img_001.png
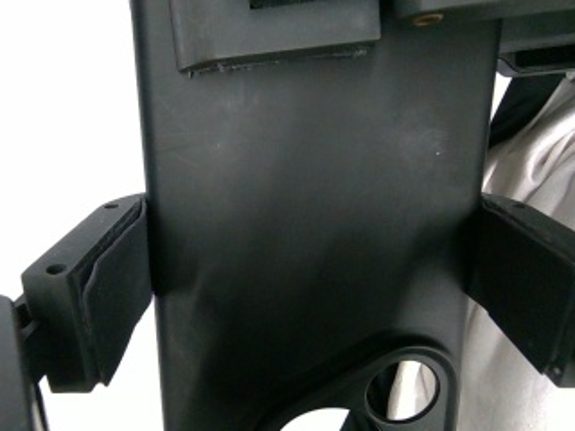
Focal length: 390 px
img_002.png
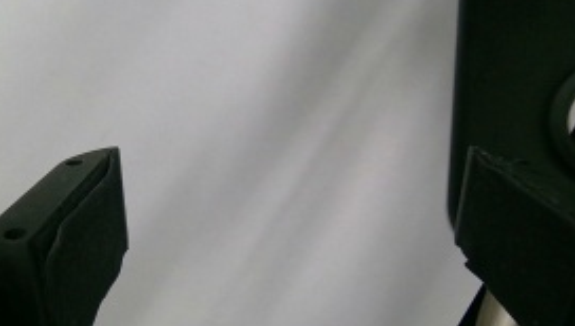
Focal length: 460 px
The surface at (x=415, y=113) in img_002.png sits 24.5 cm from the camera.
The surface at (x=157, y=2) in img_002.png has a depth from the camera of 21.9 cm.
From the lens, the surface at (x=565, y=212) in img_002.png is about 7.5 cm away.
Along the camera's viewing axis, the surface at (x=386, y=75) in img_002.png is 24.3 cm out.
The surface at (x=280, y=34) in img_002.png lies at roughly 23.2 cm from the camera.
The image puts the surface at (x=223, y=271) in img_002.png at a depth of 21.7 cm.
